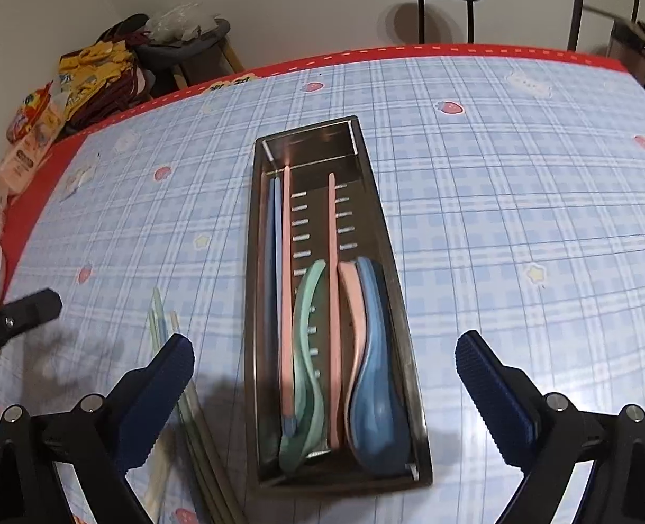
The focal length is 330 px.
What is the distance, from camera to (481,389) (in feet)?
0.286

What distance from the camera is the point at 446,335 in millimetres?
203

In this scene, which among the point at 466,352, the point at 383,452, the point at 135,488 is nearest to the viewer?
the point at 466,352

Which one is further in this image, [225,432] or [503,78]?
[503,78]

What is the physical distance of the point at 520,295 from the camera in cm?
20.1

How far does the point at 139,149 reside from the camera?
414 mm

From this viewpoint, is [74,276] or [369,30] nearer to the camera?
[74,276]

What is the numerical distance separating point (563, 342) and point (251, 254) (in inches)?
9.00

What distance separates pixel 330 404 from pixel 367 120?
28.0 centimetres

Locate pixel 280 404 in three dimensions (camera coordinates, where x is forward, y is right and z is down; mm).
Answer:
(189, -26, 89)

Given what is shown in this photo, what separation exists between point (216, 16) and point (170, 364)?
1.142 m

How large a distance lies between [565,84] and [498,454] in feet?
1.449

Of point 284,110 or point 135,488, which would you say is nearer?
point 135,488

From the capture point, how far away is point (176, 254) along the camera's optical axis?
0.290 metres

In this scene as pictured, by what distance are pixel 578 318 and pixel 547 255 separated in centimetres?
5.6

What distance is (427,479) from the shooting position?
129 mm

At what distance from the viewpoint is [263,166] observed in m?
0.275

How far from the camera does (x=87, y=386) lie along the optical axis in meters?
0.237

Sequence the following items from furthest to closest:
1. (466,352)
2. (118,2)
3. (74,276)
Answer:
(118,2), (74,276), (466,352)

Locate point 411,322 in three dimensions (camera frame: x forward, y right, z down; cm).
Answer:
(21.3, 6.0, 4.1)

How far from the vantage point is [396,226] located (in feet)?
0.829

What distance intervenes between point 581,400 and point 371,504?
0.502 ft

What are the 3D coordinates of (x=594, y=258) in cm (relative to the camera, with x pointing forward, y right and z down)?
(19.5, 21.9, 0.2)
